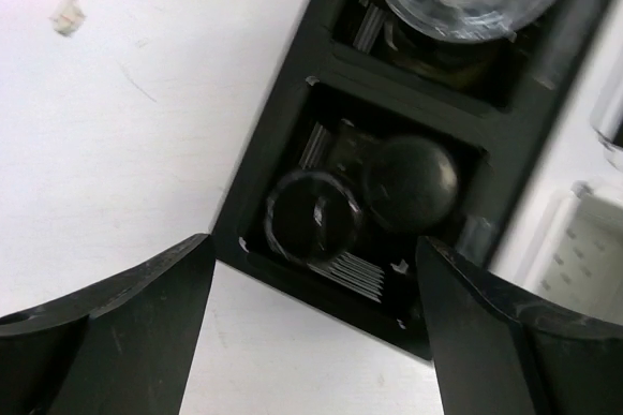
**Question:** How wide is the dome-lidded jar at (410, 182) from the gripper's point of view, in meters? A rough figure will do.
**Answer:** 0.04

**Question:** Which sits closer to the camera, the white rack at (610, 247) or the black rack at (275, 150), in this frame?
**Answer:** black rack

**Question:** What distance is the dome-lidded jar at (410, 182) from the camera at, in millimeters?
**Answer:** 165

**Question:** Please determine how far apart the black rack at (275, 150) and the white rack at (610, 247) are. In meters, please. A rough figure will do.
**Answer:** 0.21

